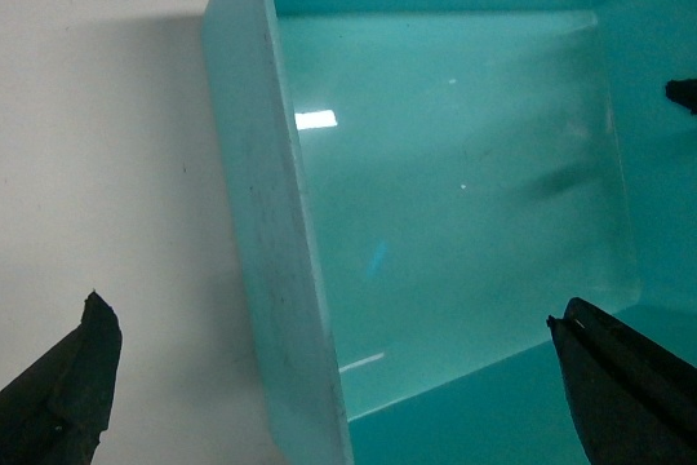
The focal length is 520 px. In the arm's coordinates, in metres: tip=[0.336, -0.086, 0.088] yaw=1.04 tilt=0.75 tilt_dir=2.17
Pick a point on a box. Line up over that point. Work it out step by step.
Box: at (460, 154)
Spot straight below the gripper: (198, 301)
Error right in the picture ≈ 0.153 m
Error up in the picture ≈ 0.078 m
Picture right, in the arm's axes = (cos(yaw), sin(yaw)) = (cos(1.04), sin(1.04)) = (0.506, 0.862)
Picture up, in the arm's axes = (-sin(yaw), cos(yaw)) = (-0.862, 0.506)
Move = error right * picture right + error up * picture up = 0.153 * (0.506, 0.862) + 0.078 * (-0.862, 0.506) = (0.010, 0.171) m
Target = tip + move = (0.336, -0.086) + (0.010, 0.171) = (0.346, 0.085) m
Length of the move = sqrt(0.010^2 + 0.171^2) = 0.171 m
Already lined up (within 0.02 m)? 0.171 >= 0.02, so no
